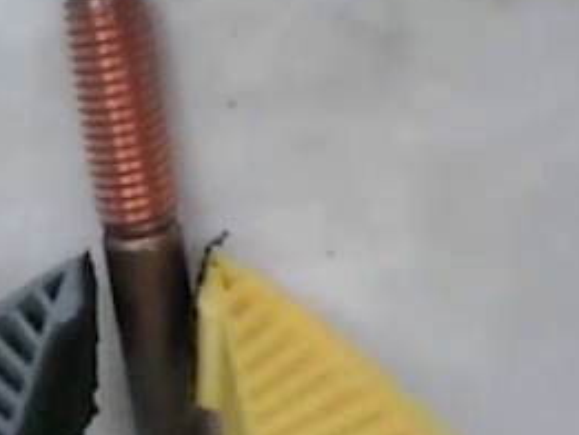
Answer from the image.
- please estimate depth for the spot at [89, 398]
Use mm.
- 119 millimetres
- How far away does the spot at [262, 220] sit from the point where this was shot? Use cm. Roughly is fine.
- 13 centimetres
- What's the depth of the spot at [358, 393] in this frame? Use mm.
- 105 millimetres
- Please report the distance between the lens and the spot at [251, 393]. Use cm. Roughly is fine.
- 11 centimetres
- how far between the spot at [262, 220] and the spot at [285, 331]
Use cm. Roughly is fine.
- 2 centimetres
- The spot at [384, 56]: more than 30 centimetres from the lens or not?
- No
